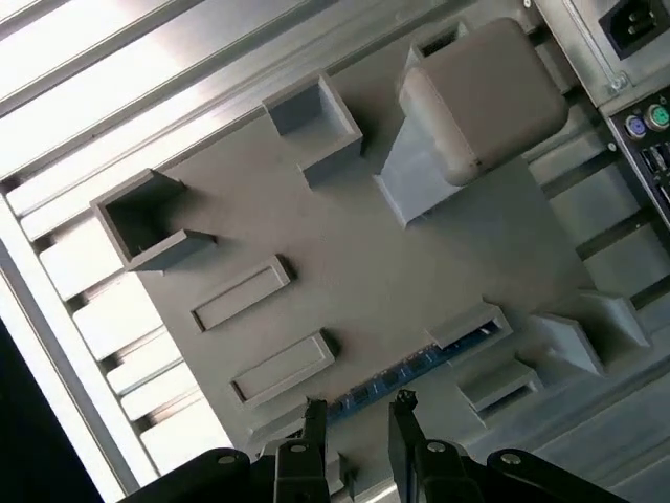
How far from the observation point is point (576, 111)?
0.764ft

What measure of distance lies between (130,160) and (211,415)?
0.499ft

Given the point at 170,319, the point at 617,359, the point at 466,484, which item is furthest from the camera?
the point at 170,319

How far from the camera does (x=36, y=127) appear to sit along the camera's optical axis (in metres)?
0.24

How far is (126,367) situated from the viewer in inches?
9.26

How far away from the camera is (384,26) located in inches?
9.23

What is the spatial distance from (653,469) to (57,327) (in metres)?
0.35

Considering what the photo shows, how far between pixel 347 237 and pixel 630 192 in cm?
16.3

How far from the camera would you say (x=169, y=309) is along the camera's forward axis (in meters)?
0.23

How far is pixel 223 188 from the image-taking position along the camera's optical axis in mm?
228

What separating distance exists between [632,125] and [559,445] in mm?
176

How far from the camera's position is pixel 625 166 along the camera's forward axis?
228 millimetres

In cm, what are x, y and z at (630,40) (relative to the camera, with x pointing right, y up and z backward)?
(14.4, 10.5, -19.9)

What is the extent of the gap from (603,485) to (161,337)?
26.3 cm

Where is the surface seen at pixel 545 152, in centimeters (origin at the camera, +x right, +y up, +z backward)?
(12.0, 5.9, -23.4)

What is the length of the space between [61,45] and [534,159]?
27.9cm

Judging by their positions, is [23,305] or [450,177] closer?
[450,177]

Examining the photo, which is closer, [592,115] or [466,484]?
[466,484]

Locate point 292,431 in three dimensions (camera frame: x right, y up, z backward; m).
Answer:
(-0.020, -0.085, -0.202)

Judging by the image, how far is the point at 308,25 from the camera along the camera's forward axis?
235 mm

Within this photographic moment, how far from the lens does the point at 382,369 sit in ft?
0.74

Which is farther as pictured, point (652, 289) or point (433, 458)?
point (652, 289)

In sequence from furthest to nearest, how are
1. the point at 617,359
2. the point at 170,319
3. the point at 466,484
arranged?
the point at 170,319
the point at 617,359
the point at 466,484
